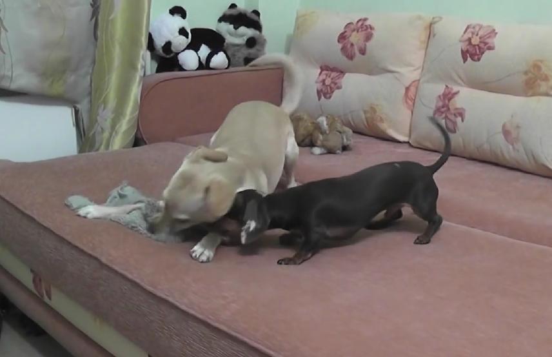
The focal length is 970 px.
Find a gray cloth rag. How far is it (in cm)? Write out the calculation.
Position in the image: (135, 215)
Opposite edges: (70, 196), (182, 236)
Size in the image = √((182 - 70)² + (236 - 196)²) = 119 px
Physical size ≈ 42.6 cm
Distance from the camera = focal length × physical size / size in the image = 970 × 42.6 / 119 = 347.2 cm
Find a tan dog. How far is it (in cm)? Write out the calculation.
Position in the image: (230, 164)
Opposite edges: (157, 230), (302, 87)
Size in the image = √((302 - 157)² + (230 - 87)²) = 204 px
Physical size ≈ 73.0 cm
Distance from the camera = focal length × physical size / size in the image = 970 × 73.0 / 204 = 347.1 cm
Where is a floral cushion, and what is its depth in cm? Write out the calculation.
Position in the image: (361, 67)
Opposite edges: (295, 27), (413, 99)
Size in the image = √((413 - 295)² + (99 - 27)²) = 138 px
Physical size ≈ 66.3 cm
Distance from the camera = focal length × physical size / size in the image = 970 × 66.3 / 138 = 466.0 cm
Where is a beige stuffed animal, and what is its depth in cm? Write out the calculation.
Position in the image: (322, 133)
Opposite edges: (291, 122), (351, 142)
Size in the image = √((351 - 291)² + (142 - 122)²) = 63 px
Physical size ≈ 28.5 cm
Distance from the camera = focal length × physical size / size in the image = 970 × 28.5 / 63 = 438.8 cm
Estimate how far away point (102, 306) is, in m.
3.24
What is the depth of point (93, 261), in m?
3.24
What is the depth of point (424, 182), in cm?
338.8
